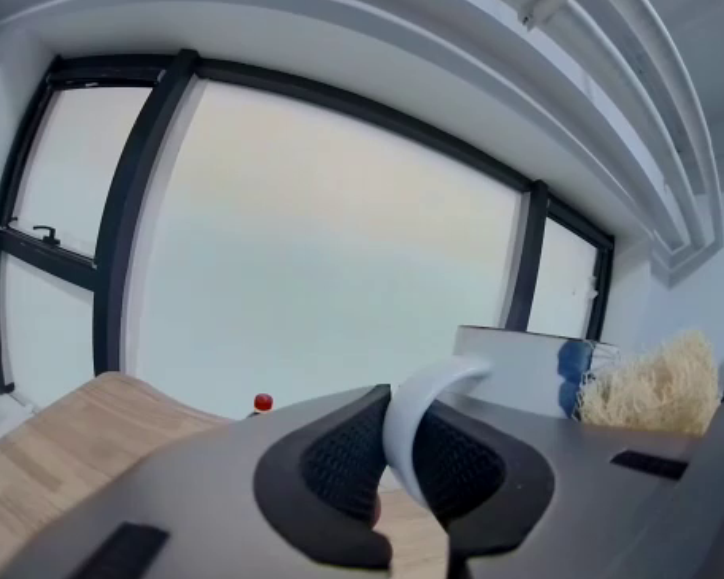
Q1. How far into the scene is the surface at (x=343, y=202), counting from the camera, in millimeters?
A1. 862 mm

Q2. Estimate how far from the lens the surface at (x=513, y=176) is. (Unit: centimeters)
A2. 96 cm

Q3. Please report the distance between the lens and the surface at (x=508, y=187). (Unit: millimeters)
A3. 1013 mm

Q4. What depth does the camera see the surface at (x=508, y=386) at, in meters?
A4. 0.08 m

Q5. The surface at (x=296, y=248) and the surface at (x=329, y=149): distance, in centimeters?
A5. 40 cm

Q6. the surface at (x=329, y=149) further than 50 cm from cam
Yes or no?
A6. yes

